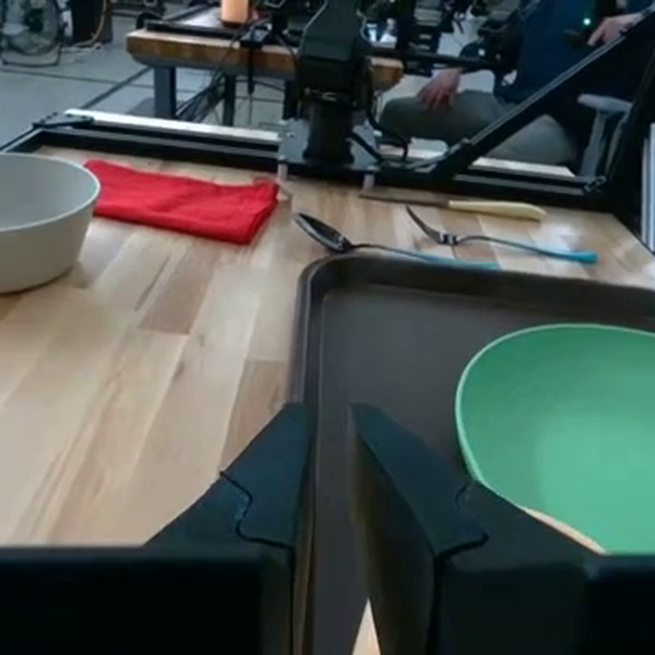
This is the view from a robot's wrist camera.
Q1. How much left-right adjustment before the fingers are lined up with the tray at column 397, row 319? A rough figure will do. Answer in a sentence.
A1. To line the gripper up with the tray at column 397, row 319, it needs to move 0.08 metres right.

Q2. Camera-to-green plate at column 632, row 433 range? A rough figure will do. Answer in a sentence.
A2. The distance from the camera to the green plate at column 632, row 433 is 0.37 metres.

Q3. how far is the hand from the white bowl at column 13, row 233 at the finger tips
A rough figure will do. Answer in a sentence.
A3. The separation between the fingertips and the white bowl at column 13, row 233 measures 0.36 metres.

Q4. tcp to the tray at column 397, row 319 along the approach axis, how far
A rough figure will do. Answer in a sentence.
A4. In the gripper's forward direction, the gap from the tips to the tray at column 397, row 319 measures 0.36 metres.

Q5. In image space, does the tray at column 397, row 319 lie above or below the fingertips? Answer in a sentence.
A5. The tray at column 397, row 319 appears above the fingertips in the image.

